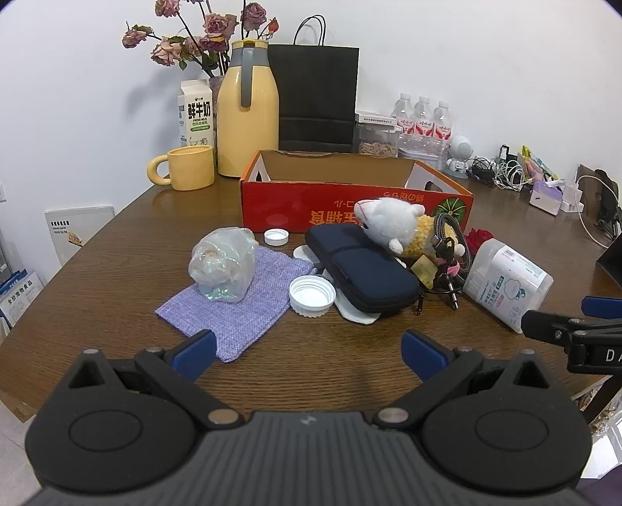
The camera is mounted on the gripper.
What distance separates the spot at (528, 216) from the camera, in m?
about 0.552m
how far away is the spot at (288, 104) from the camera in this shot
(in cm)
about 66.0cm
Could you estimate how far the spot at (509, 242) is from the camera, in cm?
about 41.3cm
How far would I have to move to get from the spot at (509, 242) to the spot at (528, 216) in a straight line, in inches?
about 9.8in
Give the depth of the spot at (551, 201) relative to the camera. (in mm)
about 590mm
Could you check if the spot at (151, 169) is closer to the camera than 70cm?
yes
